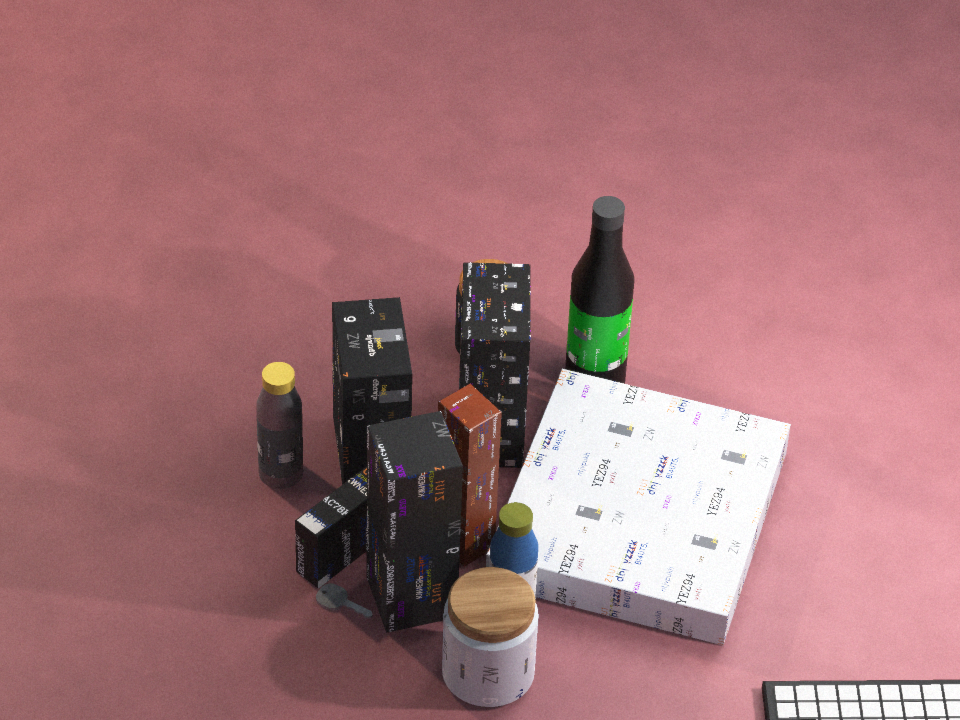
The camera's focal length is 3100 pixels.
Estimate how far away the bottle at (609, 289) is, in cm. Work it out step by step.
Physical size ≈ 5.9 cm
Edge pixels: (571, 286), (633, 291)
Apparent size = √((633 − 571)² + (291 − 286)²) = 62 px
Depth = focal length × physical size ÷ apparent size = 3100 × 5.9 ÷ 62 = 295.0 cm
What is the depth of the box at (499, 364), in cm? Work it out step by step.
Physical size ≈ 6.3 cm
Edge pixels: (460, 363), (528, 366)
Apparent size = √((528 − 460)² + (366 − 363)²) = 68 px
Depth = focal length × physical size ÷ apparent size = 3100 × 6.3 ÷ 68 = 287.2 cm
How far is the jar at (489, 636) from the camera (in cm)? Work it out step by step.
Physical size ≈ 12.6 cm
Edge pixels: (487, 706), (492, 567)
Apparent size = √((492 − 487)² + (706 − 567)²) = 139 px
Depth = focal length × physical size ÷ apparent size = 3100 × 12.6 ÷ 139 = 281.0 cm
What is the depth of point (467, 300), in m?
2.87
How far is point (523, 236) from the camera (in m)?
3.19
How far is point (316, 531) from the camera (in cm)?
280.3
